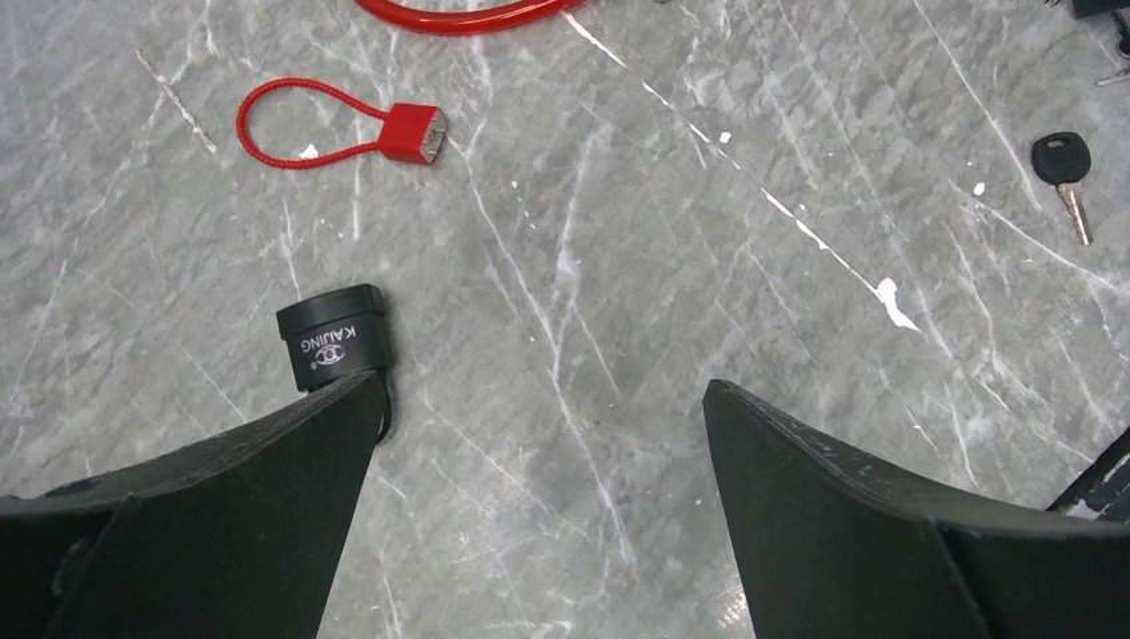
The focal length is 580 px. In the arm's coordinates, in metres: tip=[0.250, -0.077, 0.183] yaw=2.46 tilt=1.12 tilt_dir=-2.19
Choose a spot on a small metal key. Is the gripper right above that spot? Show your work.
Small metal key: pixel (1061, 156)
Going straight down, the gripper lands at: (589, 426)
Gap right in the picture ~ 0.258 m
Gap up in the picture ~ 0.147 m
Picture right, in the arm's axes = (cos(yaw), sin(yaw)) = (cos(2.46), sin(2.46)) = (-0.777, 0.630)
Picture up, in the arm's axes = (-sin(yaw), cos(yaw)) = (-0.630, -0.777)
Move = gap right * picture right + gap up * picture up = 0.258 * (-0.777, 0.630) + 0.147 * (-0.630, -0.777) = (-0.293, 0.048) m
Target = tip + move = (0.250, -0.077) + (-0.293, 0.048) = (-0.043, -0.029) m
Distance to move = sqrt((-0.293)**2 + 0.048**2) = 0.297 m
Lined up (within 0.02 m)? 0.297 >= 0.02, so no
